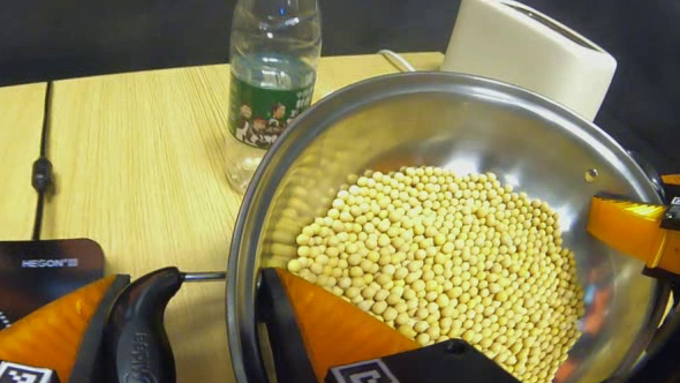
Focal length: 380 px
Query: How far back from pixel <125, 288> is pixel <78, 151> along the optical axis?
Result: ~17.0 centimetres
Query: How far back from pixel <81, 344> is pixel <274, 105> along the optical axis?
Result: ~15.2 centimetres
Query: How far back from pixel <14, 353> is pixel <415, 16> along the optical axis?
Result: ~55.5 centimetres
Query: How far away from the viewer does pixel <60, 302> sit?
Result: ~9.5 centimetres
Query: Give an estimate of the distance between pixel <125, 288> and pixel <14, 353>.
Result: ~5.2 centimetres
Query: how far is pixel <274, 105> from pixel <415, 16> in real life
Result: ~52.2 centimetres
